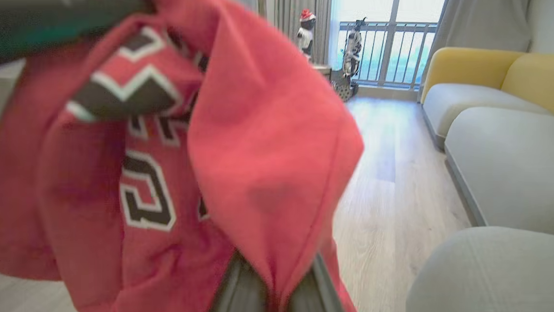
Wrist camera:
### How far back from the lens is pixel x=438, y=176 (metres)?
Its depth is about 1.327 m.

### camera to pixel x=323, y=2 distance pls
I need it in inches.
About 128.9 in from the camera.

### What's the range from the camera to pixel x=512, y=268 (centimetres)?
About 33.3 cm from the camera.

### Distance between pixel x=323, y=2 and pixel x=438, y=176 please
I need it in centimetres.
Around 294.1 cm.

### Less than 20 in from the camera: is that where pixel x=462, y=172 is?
no

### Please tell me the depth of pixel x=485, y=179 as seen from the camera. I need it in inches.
The depth is 34.8 in.

